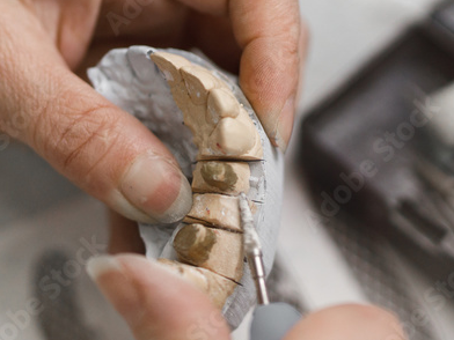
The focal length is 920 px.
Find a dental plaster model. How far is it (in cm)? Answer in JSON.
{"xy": [205, 162], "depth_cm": 17.1}
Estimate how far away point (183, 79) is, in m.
0.17
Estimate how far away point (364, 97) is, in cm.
23.2
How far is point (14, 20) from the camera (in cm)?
20.5
